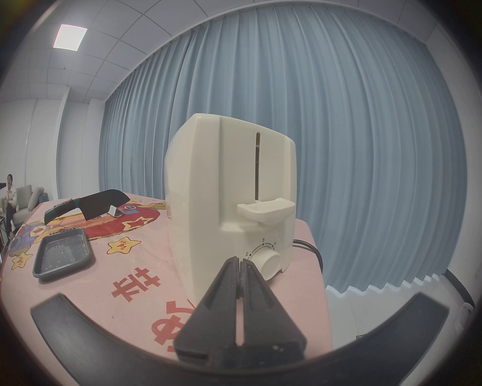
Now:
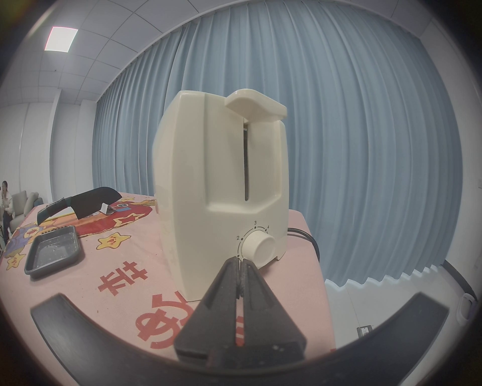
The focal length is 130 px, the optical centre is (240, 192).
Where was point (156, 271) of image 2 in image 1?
[168, 278]
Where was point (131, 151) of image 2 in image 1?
[138, 152]
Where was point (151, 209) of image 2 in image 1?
[158, 214]
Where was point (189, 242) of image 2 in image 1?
[207, 258]
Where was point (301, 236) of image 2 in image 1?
[305, 248]
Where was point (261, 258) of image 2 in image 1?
[267, 273]
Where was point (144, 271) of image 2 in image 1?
[157, 278]
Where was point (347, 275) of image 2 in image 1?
[348, 281]
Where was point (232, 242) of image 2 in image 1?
[244, 257]
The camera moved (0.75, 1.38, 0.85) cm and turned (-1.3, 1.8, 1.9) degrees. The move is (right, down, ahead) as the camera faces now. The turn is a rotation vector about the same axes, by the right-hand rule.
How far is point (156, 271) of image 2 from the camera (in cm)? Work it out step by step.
In image 1: (168, 278)
Lens distortion: too large to triangulate
Depth by eye ≈ 11.3 cm
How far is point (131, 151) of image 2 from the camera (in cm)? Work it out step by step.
In image 1: (138, 152)
Lens distortion: too large to triangulate
Depth by eye ≈ 126.7 cm
